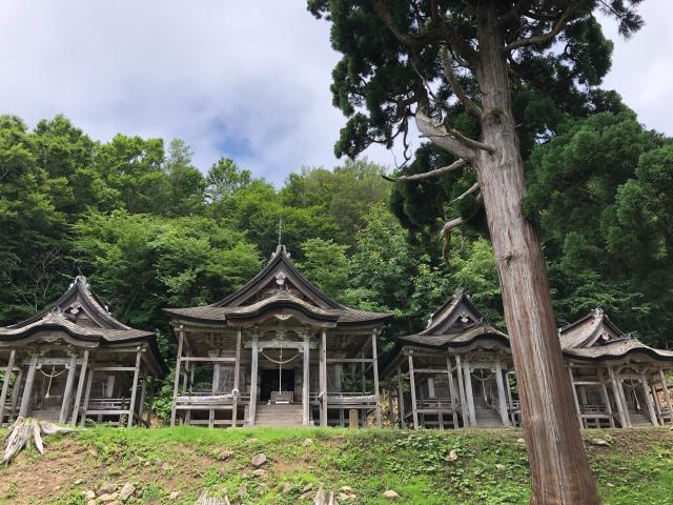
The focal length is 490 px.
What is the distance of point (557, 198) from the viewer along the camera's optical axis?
23.2ft

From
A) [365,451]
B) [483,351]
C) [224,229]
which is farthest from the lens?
[224,229]

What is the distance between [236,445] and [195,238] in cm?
1963

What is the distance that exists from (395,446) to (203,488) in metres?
3.96

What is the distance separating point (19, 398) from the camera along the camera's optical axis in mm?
16984

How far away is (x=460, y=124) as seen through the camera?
30.0 feet

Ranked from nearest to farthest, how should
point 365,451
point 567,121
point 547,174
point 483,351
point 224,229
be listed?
point 547,174 < point 567,121 < point 365,451 < point 483,351 < point 224,229

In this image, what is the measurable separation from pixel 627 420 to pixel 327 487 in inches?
532

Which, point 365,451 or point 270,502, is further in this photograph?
point 365,451

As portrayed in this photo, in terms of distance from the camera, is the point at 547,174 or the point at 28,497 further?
the point at 28,497

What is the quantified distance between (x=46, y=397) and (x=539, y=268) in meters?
16.8

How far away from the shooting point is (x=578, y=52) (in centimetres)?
1013

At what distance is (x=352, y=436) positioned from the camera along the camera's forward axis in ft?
35.8

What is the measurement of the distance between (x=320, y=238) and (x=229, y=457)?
21.2m

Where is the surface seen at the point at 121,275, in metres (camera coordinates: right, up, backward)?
(-11.28, -1.19, -25.80)

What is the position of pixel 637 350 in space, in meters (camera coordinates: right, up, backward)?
(10.83, -3.54, -17.69)

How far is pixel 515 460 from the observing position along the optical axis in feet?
32.5

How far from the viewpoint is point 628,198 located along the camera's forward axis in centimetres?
592

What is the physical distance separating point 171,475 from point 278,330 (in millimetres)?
6716

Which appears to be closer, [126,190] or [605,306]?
[605,306]

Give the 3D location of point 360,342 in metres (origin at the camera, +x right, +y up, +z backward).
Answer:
(0.88, -3.35, -18.34)

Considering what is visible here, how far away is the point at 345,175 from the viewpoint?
4112 centimetres

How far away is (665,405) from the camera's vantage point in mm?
22906
